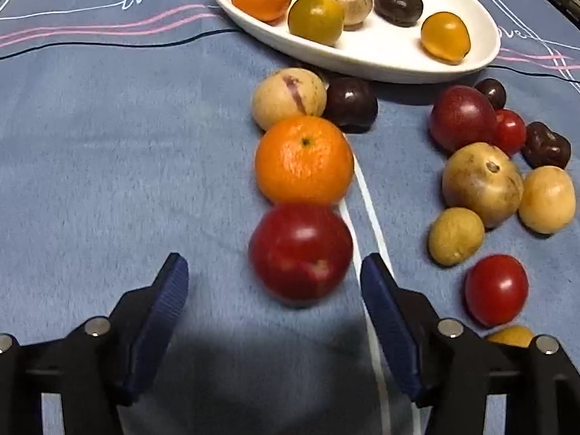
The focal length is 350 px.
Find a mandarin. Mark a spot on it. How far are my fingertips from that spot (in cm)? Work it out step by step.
Where the fingertips would meet: pixel (271, 259), depth ≈ 13.1 cm
Mandarin: pixel (304, 160), depth ≈ 14.4 cm
Ahead = object depth - fingertip depth = 14.4 - 13.1 = 1.3 cm
Right of the fingertips ≈ 1.4 cm
Down from the fingertips ≈ -3.8 cm
Straight-line distance = sqrt(ahead^2 + right^2 + down^2) = sqrt(1.3^2 + 1.4^2 + (-3.8)^2) = 4.3 cm
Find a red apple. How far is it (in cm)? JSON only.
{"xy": [302, 252], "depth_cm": 11.6}
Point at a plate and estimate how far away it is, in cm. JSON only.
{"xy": [387, 63], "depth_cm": 18.7}
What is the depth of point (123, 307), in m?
0.085
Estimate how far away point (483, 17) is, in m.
0.262
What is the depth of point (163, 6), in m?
0.255
